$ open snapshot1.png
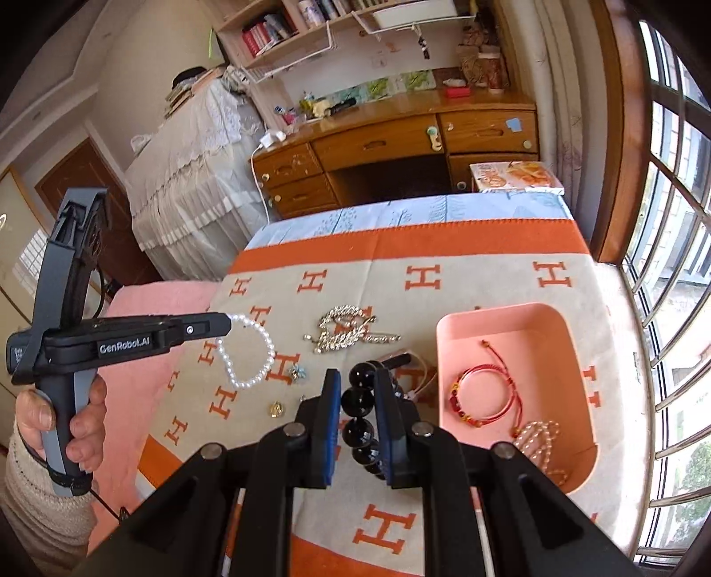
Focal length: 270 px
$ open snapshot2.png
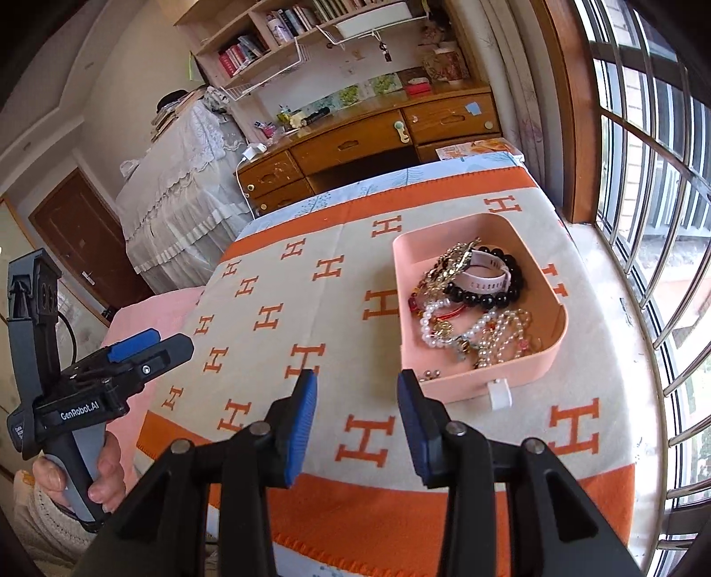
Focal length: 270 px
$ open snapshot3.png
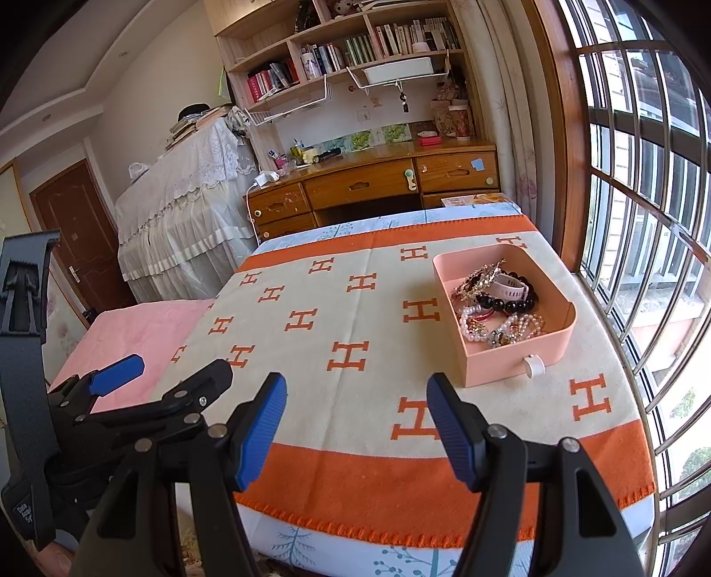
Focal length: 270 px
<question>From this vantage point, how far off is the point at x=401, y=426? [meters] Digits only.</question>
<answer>0.230</answer>
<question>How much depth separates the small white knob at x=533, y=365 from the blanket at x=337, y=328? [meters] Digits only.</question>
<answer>0.162</answer>
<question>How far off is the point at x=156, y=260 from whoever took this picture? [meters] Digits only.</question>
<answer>1.478</answer>
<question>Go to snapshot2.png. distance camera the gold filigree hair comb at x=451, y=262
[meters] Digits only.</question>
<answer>0.237</answer>
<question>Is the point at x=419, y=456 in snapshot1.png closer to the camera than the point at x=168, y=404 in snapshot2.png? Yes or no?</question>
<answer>yes</answer>
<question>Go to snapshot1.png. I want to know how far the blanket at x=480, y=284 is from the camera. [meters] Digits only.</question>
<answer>0.310</answer>
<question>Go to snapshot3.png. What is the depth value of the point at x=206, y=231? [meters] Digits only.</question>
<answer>1.265</answer>
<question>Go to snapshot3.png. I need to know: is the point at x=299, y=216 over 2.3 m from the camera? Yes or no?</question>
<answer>no</answer>
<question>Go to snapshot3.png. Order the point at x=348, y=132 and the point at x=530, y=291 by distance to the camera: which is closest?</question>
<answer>point at x=530, y=291</answer>
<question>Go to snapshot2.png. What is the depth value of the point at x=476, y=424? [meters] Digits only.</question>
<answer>0.182</answer>
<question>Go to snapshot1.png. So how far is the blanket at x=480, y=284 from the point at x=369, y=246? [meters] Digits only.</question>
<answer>0.191</answer>
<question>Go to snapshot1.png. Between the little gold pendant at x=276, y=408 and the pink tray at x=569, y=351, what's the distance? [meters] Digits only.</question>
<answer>0.321</answer>
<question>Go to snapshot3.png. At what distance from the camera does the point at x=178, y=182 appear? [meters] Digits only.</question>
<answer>1.261</answer>
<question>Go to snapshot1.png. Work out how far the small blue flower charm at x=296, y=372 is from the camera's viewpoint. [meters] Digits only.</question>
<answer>0.317</answer>
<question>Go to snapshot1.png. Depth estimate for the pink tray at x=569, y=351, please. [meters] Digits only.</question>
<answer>0.185</answer>
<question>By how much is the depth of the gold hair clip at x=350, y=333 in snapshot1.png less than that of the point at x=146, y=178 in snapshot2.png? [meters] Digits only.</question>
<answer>0.981</answer>
